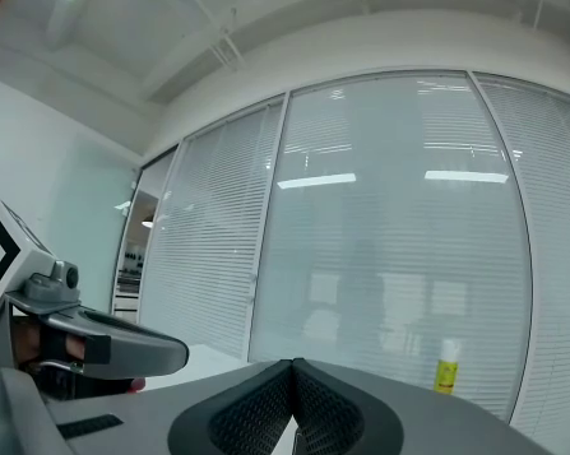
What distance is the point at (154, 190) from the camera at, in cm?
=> Roughly 189.2 cm.
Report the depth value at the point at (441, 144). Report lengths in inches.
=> Maybe 25.8 in.
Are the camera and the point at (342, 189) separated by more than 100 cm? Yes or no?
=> No
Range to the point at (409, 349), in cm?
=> 47.4 cm or so.
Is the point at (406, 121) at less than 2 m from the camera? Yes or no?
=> Yes
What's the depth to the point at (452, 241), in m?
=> 0.531 m from the camera.
